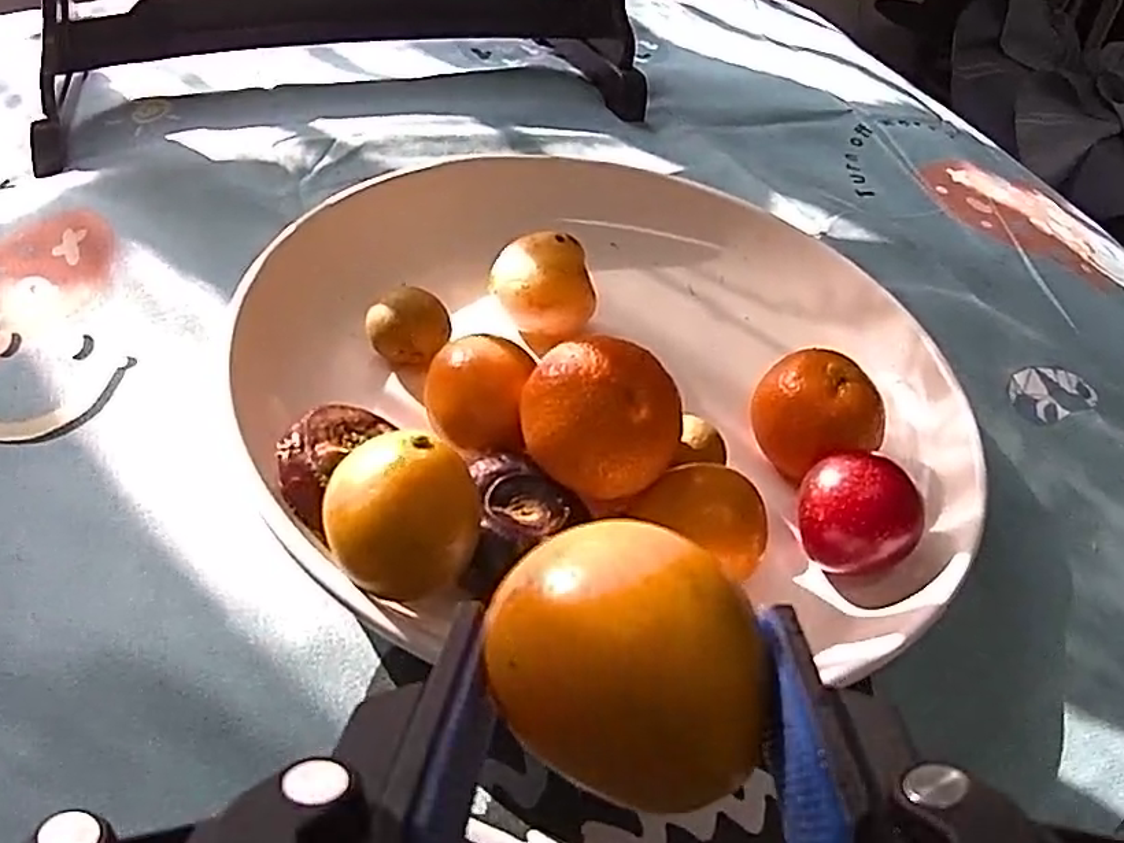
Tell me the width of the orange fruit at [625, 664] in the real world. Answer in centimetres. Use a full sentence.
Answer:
The orange fruit at [625, 664] has a width of 3.6 cm.
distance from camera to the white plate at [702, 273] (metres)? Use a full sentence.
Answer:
From where the picture was taken, the white plate at [702, 273] is about 0.365 m away.
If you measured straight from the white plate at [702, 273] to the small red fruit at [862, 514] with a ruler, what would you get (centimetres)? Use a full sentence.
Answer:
Measured in 3D, the distance from the white plate at [702, 273] to the small red fruit at [862, 514] is 16.1 cm.
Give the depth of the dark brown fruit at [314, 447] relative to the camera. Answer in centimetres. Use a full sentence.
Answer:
The camera is separated from the dark brown fruit at [314, 447] by 21.2 cm.
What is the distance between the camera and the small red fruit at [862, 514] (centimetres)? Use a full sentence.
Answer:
The small red fruit at [862, 514] is at a depth of 23.6 cm.
